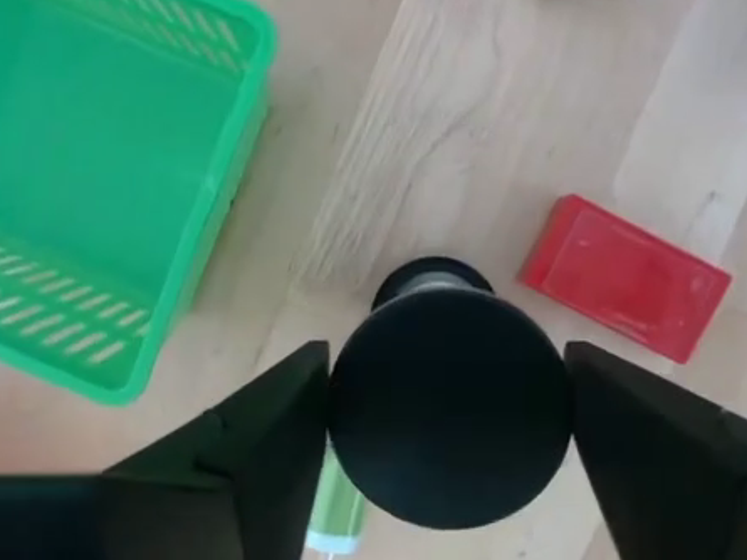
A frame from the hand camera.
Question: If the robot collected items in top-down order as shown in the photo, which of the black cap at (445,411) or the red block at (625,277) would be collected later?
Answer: The black cap

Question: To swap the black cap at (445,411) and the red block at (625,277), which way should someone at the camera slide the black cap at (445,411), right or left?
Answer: Right

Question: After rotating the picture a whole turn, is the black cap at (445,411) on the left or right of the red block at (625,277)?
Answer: Left

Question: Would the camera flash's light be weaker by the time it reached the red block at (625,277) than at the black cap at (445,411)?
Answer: Yes

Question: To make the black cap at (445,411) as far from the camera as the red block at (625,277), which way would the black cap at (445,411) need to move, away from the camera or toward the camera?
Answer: Away from the camera

